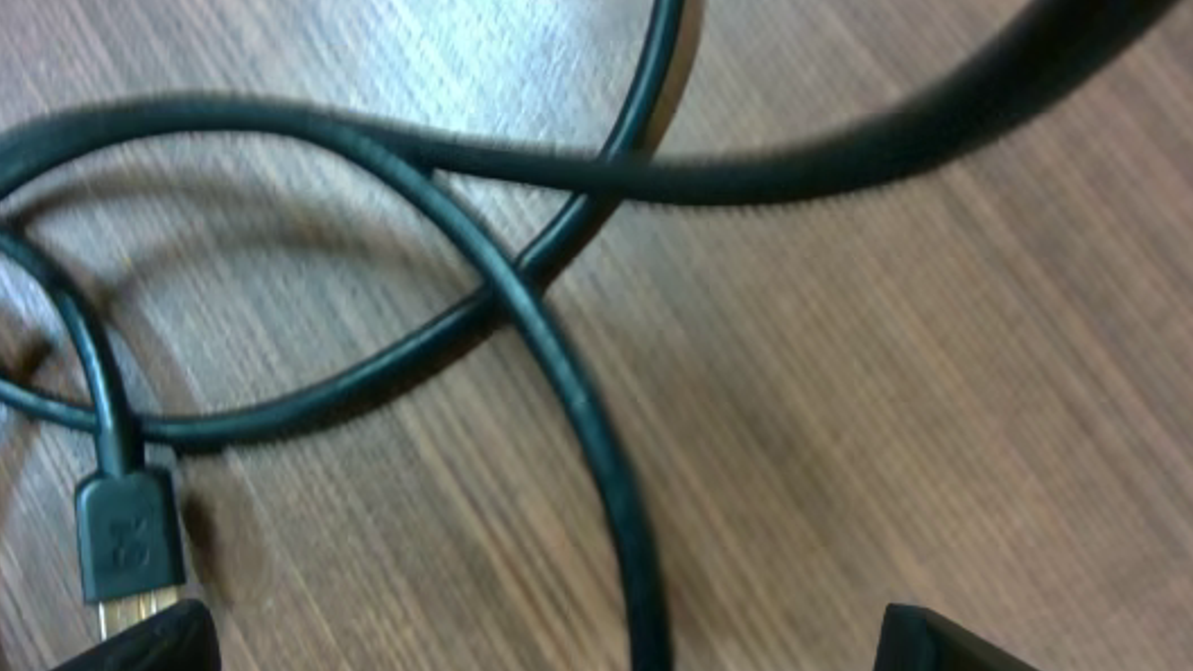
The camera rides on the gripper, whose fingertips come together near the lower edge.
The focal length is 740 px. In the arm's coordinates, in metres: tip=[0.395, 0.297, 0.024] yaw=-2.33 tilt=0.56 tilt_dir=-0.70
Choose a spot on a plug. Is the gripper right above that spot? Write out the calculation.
Plug: pixel (129, 532)
Spot straight below the gripper: (564, 596)
Offset right in the image ~ -0.074 m
Offset up in the image ~ 0.011 m
Image right, in the arm's axes = (cos(yaw), sin(yaw)) = (cos(-2.33), sin(-2.33)) = (-0.688, -0.725)
Image up, in the arm's axes = (-sin(yaw), cos(yaw)) = (0.725, -0.688)
Move = offset right * image right + offset up * image up = -0.074 * (-0.688, -0.725) + 0.011 * (0.725, -0.688) = (0.059, 0.046) m
New position = tip + move = (0.395, 0.297) + (0.059, 0.046) = (0.454, 0.343) m
Distance to move = sqrt(0.059**2 + 0.046**2) = 0.075 m
Lined up (within 0.02 m)? 0.075 >= 0.02, so no
